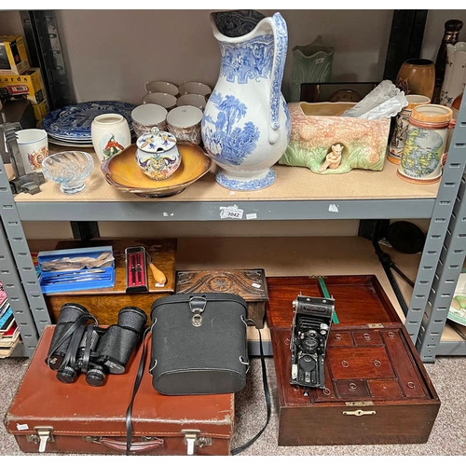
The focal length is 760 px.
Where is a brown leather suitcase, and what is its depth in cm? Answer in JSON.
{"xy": [106, 415], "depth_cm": 158.0}
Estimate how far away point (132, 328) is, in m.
1.710
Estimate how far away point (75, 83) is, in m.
1.865
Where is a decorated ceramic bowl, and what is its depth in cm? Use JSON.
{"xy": [156, 188], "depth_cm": 154.3}
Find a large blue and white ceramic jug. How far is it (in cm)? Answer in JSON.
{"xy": [248, 100], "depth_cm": 151.6}
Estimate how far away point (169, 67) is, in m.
1.842
